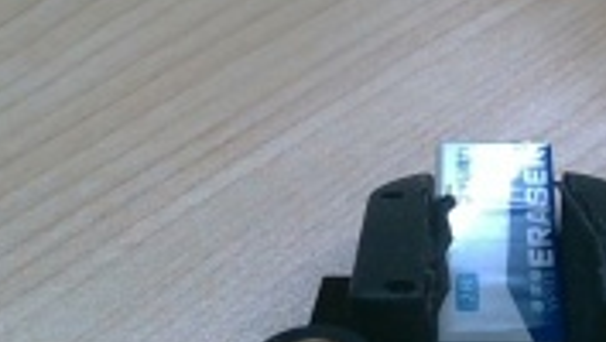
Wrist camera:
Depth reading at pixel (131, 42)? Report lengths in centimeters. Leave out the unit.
14.8
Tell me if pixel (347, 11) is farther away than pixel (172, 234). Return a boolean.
True
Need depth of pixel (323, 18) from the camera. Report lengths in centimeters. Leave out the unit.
14.5
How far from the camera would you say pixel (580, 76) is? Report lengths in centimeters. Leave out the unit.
13.0
